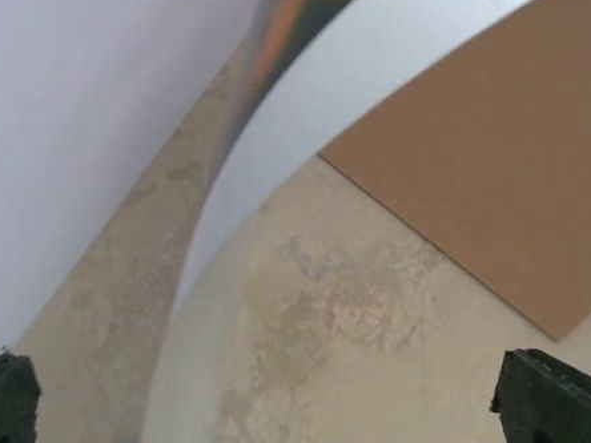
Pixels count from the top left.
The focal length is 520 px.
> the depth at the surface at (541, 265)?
15.2 inches
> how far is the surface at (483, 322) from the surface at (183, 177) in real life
13.6 inches
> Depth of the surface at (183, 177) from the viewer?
22.5 inches
